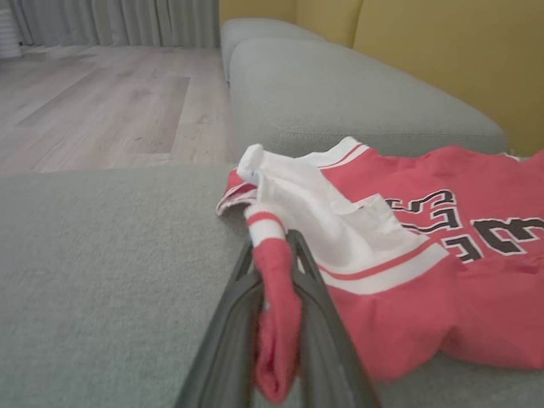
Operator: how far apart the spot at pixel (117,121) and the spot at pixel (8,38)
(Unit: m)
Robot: 1.856
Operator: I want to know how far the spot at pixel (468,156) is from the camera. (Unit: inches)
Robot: 12.4
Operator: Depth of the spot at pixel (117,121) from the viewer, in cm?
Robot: 131.0
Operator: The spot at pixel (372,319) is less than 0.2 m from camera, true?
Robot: Yes
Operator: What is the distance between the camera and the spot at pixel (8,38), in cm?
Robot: 214.2
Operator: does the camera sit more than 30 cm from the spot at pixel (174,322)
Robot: No
